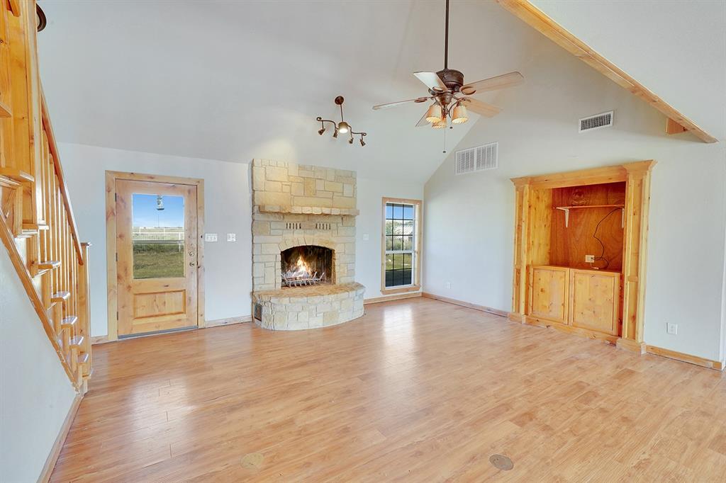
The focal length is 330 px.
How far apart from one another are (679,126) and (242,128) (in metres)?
5.01

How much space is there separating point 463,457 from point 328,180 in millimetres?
4444

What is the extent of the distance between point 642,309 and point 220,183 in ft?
18.4

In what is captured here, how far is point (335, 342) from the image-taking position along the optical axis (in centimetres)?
418

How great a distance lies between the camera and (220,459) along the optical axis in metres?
2.05

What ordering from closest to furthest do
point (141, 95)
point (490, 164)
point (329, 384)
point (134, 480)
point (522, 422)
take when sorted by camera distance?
point (134, 480), point (522, 422), point (329, 384), point (141, 95), point (490, 164)

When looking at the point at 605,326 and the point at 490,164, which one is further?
the point at 490,164

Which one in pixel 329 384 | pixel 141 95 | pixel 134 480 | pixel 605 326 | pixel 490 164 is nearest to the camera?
pixel 134 480

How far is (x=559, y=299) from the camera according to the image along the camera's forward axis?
186 inches

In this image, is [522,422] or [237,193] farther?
[237,193]

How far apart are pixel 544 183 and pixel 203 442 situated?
498 cm

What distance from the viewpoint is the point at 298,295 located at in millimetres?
4824

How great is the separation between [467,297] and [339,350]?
3009 mm

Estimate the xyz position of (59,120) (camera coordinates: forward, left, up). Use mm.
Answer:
(3625, 3296, 1312)

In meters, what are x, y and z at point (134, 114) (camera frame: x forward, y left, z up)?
(3.79, 2.59, 1.44)

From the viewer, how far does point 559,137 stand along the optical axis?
15.2 ft

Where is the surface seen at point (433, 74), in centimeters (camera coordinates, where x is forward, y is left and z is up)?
(257, -54, 128)

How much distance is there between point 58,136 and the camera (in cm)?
378

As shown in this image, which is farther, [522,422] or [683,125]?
[683,125]

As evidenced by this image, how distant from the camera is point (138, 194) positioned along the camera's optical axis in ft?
14.2

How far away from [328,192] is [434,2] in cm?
307

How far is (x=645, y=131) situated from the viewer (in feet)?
12.7

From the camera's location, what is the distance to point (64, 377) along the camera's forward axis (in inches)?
89.4
